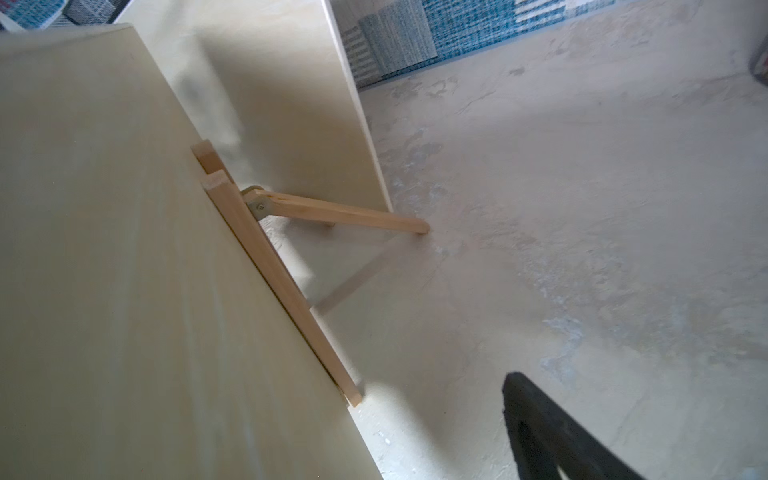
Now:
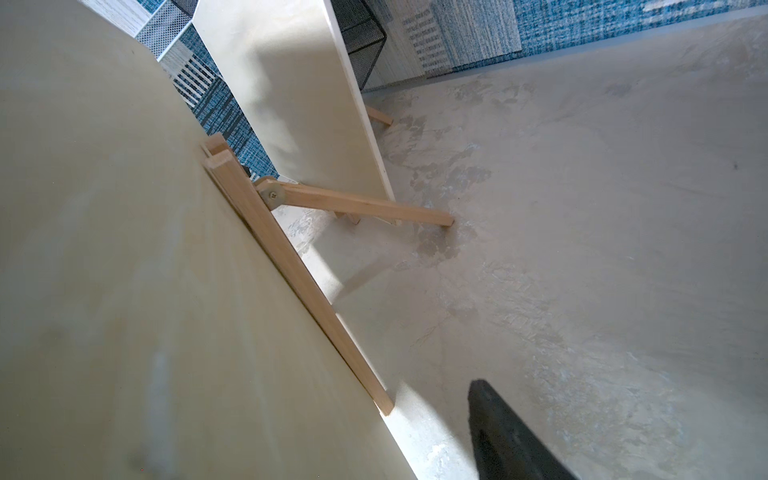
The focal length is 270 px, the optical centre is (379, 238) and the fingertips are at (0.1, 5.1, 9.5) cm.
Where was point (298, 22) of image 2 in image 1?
[286, 20]
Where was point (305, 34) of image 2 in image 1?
[295, 32]
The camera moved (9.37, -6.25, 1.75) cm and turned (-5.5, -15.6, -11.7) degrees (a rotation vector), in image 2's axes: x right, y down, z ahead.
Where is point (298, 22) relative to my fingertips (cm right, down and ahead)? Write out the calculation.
Match in image 1: (286, 20)
Lens distortion: small
Without the rotation = (286, 20) rotated by (5.5, 15.6, 11.7) degrees = (408, -26)
Disparity in x = 408 − 298 = 110 px
Pixels from centre = 408 − 379 = 29 px
Depth = (focal length × move right − pixels from centre × move ahead) ÷ disparity = (270 × 9.37 − 29 × 1.75) ÷ 110 = (2529.9 − 50.75) ÷ 110 = 2479.15 ÷ 110 = 22.5 cm
Right of the camera ≈ -6.8 cm
Down from the camera ≈ -16.8 cm
Offset = (right, down, depth) − fingertips = (-6.8, -16.8, 22.5) − (0.1, 5.1, 9.5) = (-6.9, -21.9, 13.0) cm
Would the fingertips close on that exact spot? no
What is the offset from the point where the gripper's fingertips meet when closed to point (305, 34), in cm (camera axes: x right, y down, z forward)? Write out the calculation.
Match in image 1: (295, 32)
Lens distortion: small
Without the rotation = (295, 32) rotated by (5.5, 15.6, 11.7) degrees = (415, -12)
Disparity in x = 415 − 305 = 110 px
Pixels from centre = 415 − 379 = 36 px
Depth = (focal length × move right − pixels from centre × move ahead) ÷ disparity = (270 × 9.37 − 36 × 1.75) ÷ 110 = (2529.9 − 63) ÷ 110 = 2466.9 ÷ 110 = 22.4 cm
Right of the camera ≈ -6.2 cm
Down from the camera ≈ -15.8 cm
Offset = (right, down, depth) − fingertips = (-6.2, -15.8, 22.4) − (0.1, 5.1, 9.5) = (-6.3, -20.9, 12.9) cm
Would the fingertips close on that exact spot? no
